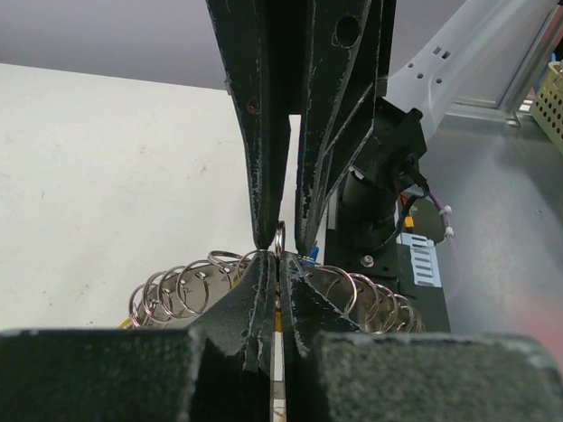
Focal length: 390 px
Q: Tell me the distance from the camera to the point at (52, 254).
A: approx. 41.3 centimetres
Q: Is it the case that the point at (148, 364) lies farther from the camera than the point at (542, 88)?
A: nope
Q: Looking at this photo, what's the depth of the point at (439, 290)?
A: approx. 40.9 centimetres
Q: How far is the point at (301, 10) from where the picture was taken?
A: approx. 14.3 centimetres
Q: What's the depth of the point at (531, 146) in this frame?
A: approx. 60.7 centimetres
Q: Let me know the depth of the point at (293, 102).
A: approx. 16.0 centimetres
